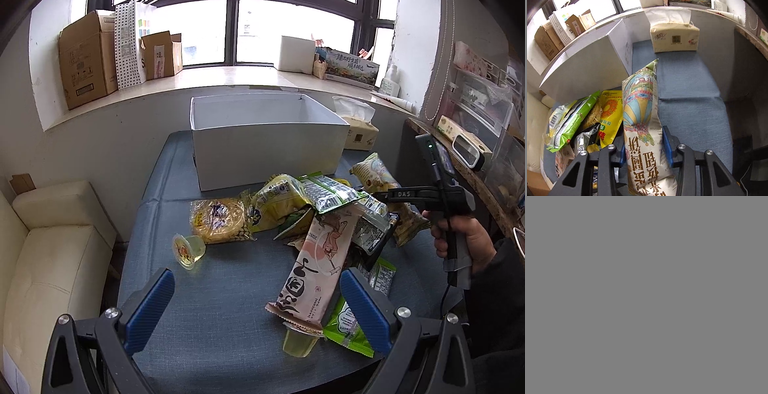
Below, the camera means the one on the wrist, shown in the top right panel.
Query: Can you see whether the long balloon-printed snack bag at (642, 115) or point (707, 88) is farther from the camera?
Result: My answer is point (707, 88).
Query: is the camera less than 6 centimeters away from point (618, 181)
Result: No
Query: Estimate depth: point (593, 105). (in cm) Roughly is fine.
Result: The camera is 16 centimeters from point (593, 105).
Query: Measure the long balloon-printed snack bag at (642, 115) to point (624, 145), straight line. (in cm) Roughly is fine.
Result: About 3 centimeters, straight-line.
Query: Camera-to-point (624, 145) range? (in cm) Roughly is fine.
Result: Point (624, 145) sits about 8 centimeters away.
